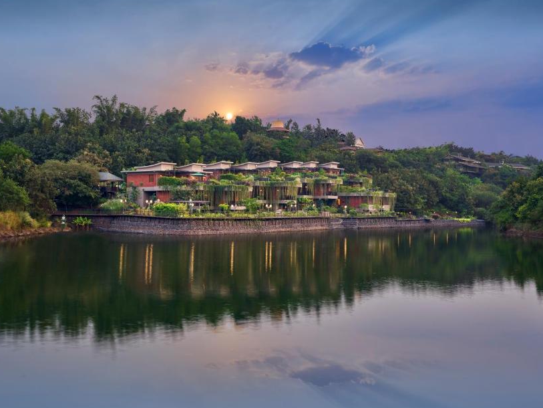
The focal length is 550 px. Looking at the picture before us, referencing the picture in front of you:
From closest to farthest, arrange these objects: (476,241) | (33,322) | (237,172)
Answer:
(33,322)
(476,241)
(237,172)

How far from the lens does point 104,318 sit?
20.6 meters

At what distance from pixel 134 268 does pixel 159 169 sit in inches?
1514

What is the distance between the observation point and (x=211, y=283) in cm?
2818

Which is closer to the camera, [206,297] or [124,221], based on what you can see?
[206,297]

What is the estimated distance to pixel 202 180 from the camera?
7157 centimetres

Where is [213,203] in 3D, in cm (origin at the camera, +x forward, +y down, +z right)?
(6625, -4, -705)

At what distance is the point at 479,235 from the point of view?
67324mm

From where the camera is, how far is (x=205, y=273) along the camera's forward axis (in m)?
31.2

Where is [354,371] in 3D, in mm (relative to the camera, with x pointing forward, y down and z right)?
(15772, 4825, 2386)

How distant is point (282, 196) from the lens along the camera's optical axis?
7320 cm

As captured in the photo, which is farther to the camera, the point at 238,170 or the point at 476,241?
the point at 238,170

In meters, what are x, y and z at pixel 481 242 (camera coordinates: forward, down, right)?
(56.29, 3.92, 21.39)

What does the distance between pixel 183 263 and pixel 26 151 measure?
147 ft

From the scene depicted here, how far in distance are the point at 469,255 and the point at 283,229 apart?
85.2 feet

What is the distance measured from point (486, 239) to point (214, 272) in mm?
38545

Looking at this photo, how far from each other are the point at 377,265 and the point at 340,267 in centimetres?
299

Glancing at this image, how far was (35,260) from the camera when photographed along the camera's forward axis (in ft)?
114

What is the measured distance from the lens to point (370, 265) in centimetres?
3709

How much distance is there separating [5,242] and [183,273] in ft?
71.7

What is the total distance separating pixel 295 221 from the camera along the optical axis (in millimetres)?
68243

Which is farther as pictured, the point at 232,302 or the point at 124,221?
the point at 124,221

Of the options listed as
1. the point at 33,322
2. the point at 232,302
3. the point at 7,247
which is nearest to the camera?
the point at 33,322
